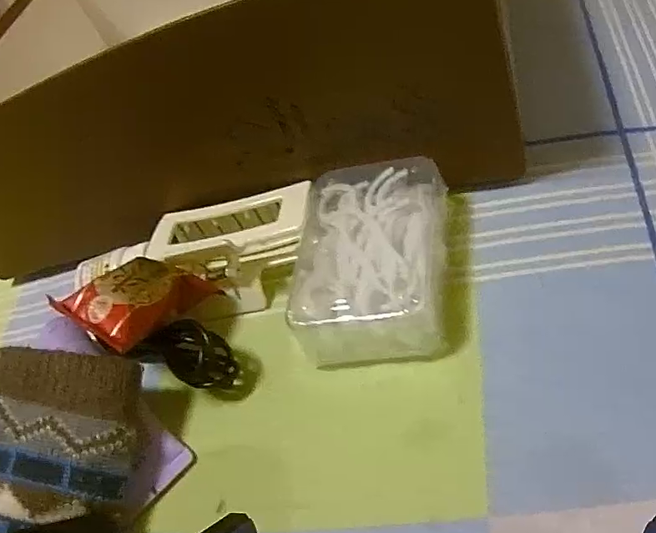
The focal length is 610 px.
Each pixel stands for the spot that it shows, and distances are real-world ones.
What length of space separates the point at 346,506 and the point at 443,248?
4.17 inches

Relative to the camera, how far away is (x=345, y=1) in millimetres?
210

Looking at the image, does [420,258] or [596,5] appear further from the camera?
[596,5]

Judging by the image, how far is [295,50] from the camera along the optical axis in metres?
0.23

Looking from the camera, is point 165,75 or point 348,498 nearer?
point 348,498

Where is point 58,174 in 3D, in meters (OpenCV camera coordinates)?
(-0.139, -0.051, 0.299)

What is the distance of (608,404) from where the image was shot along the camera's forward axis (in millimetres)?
198

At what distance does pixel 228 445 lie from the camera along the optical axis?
9.73 inches

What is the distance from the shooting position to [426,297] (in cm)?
22.6

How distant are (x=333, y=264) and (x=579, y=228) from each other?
0.10 m

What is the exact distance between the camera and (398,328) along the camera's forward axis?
0.23 metres

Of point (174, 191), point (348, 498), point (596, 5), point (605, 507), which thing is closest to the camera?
point (605, 507)

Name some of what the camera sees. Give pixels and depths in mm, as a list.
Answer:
- purple paper (169, 459): 247 mm

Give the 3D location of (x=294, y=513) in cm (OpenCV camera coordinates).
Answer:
(-1.5, 9.0, 21.8)

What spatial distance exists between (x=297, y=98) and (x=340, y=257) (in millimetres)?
68

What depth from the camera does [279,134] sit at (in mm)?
268

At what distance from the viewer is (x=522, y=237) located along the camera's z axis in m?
0.26

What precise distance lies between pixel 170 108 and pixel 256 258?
78 millimetres
